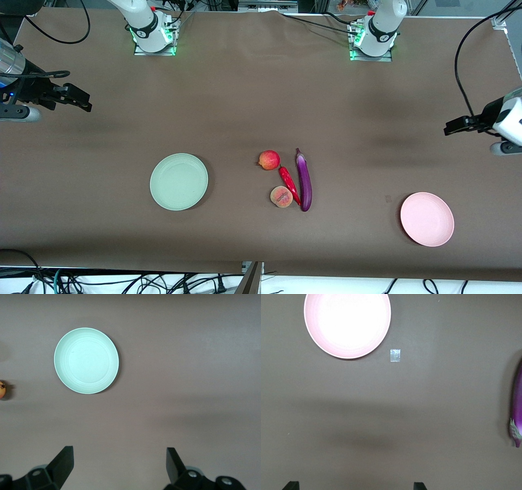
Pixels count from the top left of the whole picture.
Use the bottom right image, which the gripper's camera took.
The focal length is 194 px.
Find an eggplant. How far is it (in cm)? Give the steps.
Location: (520, 408)
Opposite edges: (518, 366), (518, 447)
Apparent size = 447 - 366 = 81 px
Real size ≈ 21.0 cm
Distance = focal length * real size / apparent size = 194 * 21.0 / 81 = 50.3 cm
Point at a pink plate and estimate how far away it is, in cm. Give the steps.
Location: (347, 321)
Opposite edges: (306, 324), (389, 324)
Apparent size = 389 - 306 = 83 px
Real size ≈ 19.0 cm
Distance = focal length * real size / apparent size = 194 * 19.0 / 83 = 44.4 cm
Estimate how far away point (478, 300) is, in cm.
45.0
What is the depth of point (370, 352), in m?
0.475
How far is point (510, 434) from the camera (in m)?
0.513
